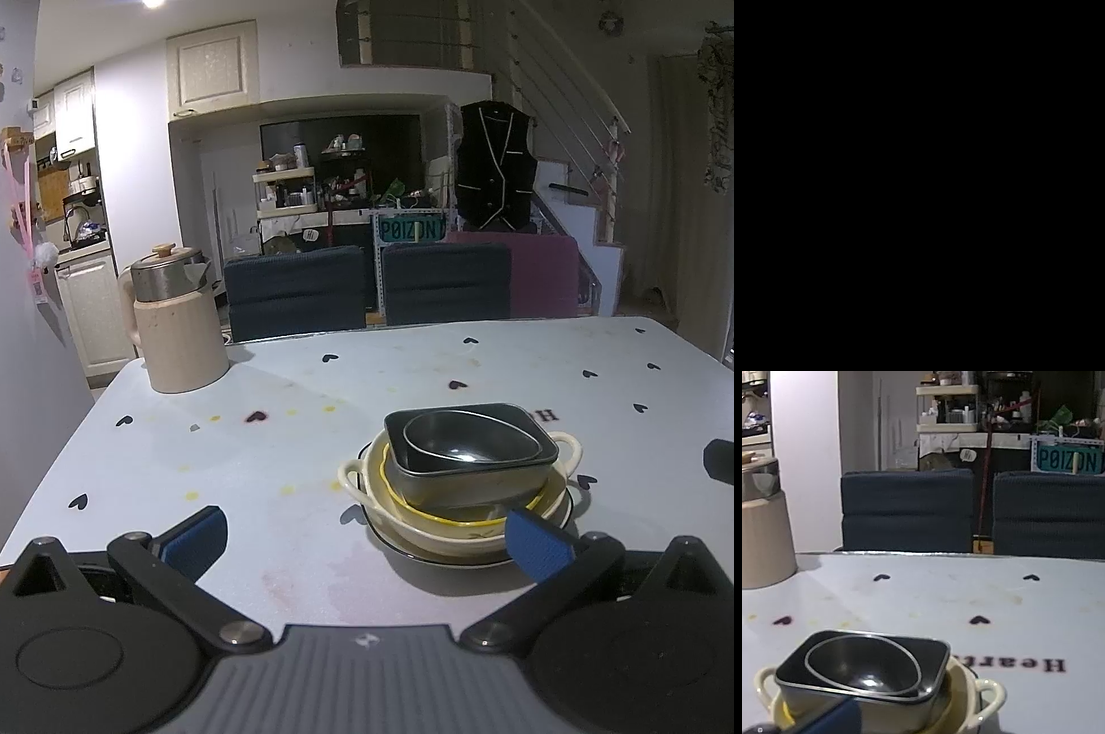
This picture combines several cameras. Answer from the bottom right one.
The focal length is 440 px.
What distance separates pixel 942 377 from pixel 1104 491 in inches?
58.11

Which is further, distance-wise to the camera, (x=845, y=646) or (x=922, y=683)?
(x=845, y=646)

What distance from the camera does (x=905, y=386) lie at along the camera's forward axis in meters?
2.645

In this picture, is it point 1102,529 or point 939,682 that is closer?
point 939,682

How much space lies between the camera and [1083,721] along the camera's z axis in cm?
39.7

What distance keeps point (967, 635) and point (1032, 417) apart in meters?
1.994

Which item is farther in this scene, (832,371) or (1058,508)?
(832,371)

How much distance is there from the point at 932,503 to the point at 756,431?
182.8 centimetres

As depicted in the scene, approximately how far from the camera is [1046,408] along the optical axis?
2.382m

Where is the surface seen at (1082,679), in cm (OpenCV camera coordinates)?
(17.8, 14.4, 46.2)

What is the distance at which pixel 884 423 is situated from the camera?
8.997ft

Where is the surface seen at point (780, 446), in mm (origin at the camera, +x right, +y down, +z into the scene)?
(-851, -628, 2447)

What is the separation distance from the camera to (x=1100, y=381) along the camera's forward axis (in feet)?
7.528

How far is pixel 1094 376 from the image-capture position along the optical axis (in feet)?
7.562

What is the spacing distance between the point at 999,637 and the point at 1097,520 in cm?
68.5

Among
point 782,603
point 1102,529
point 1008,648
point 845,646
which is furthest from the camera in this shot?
point 1102,529

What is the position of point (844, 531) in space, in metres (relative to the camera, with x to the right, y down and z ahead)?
(-0.235, -0.065, 1.293)

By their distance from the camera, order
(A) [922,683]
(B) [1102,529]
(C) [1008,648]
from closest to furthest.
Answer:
1. (A) [922,683]
2. (C) [1008,648]
3. (B) [1102,529]

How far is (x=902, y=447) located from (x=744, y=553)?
213.9cm

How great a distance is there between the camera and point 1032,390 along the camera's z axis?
89.13 inches

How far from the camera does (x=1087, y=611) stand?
0.614 m

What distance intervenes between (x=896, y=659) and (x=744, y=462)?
0.549 metres

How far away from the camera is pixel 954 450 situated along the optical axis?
234.0cm
